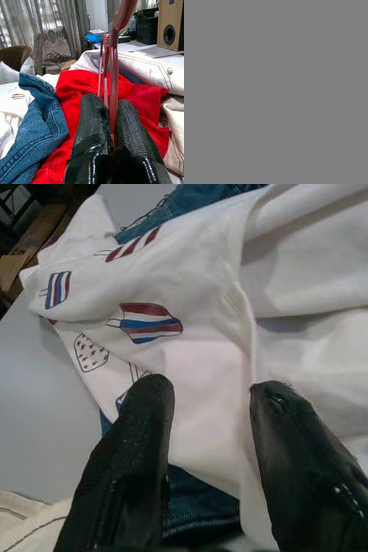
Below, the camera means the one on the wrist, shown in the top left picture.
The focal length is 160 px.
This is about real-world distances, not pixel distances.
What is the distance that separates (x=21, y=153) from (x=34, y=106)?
113 millimetres

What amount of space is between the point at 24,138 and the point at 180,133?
0.213 meters

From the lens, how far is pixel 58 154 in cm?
18.6

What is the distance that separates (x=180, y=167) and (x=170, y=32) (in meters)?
0.854

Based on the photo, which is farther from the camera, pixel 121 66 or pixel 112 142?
pixel 121 66

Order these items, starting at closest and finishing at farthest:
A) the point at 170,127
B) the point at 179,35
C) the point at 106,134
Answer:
the point at 106,134, the point at 170,127, the point at 179,35

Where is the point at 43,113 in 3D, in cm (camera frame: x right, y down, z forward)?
(-8.5, 3.9, 27.8)

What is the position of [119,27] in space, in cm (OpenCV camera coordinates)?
(1.2, -2.8, 6.8)

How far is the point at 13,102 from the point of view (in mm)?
444

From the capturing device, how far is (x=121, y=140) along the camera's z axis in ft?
0.206

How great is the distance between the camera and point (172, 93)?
0.865ft

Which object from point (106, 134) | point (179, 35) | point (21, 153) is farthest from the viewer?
point (179, 35)

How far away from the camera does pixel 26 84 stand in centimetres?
29.5

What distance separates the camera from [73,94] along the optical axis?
10.81 inches

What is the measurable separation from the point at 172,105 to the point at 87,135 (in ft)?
0.768

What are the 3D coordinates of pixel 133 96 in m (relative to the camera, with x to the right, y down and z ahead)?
(0.072, 0.008, 0.265)

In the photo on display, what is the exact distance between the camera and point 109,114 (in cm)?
7.7

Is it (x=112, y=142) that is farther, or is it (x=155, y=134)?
(x=155, y=134)

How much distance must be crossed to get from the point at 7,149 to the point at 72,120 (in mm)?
106

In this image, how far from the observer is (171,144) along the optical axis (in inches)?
9.00

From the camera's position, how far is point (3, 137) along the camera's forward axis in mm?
242

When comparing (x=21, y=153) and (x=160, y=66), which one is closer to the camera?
(x=21, y=153)

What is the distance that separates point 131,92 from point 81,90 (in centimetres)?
8.8
